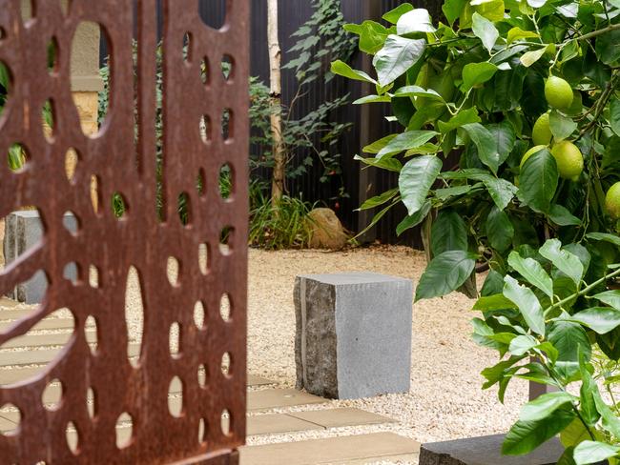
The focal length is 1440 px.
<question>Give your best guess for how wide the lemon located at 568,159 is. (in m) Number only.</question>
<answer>0.05</answer>
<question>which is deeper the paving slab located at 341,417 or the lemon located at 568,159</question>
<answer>paving slab</answer>
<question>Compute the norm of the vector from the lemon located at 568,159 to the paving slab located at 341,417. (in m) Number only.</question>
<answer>1.85</answer>
